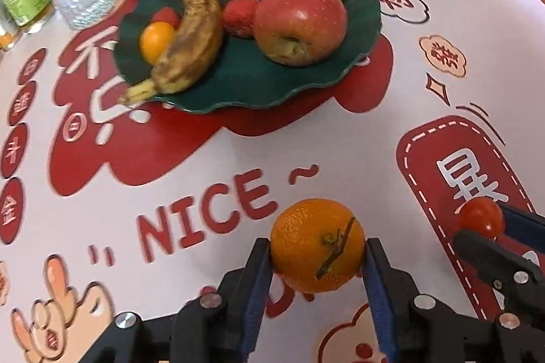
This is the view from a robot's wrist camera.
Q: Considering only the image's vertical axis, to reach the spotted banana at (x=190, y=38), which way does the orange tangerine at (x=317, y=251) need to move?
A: up
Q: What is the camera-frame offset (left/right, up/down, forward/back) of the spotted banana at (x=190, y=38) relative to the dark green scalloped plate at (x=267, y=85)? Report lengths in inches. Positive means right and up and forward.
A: [-2.1, 1.3, -0.9]
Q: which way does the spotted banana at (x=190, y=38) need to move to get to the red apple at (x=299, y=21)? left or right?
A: right
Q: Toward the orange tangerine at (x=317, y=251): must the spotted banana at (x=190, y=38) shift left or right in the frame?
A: right
